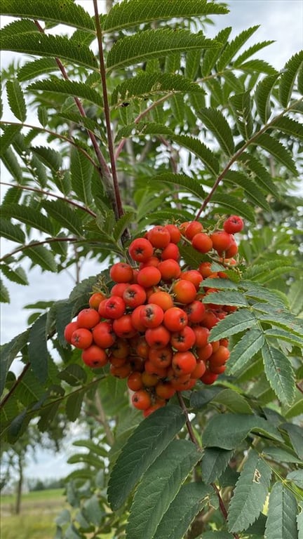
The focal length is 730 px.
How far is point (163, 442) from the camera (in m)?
0.335
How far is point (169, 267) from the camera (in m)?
0.349
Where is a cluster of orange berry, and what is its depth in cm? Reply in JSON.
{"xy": [158, 315], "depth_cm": 32.9}
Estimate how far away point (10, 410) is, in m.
0.438
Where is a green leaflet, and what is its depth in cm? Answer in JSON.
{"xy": [154, 46], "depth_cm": 34.0}
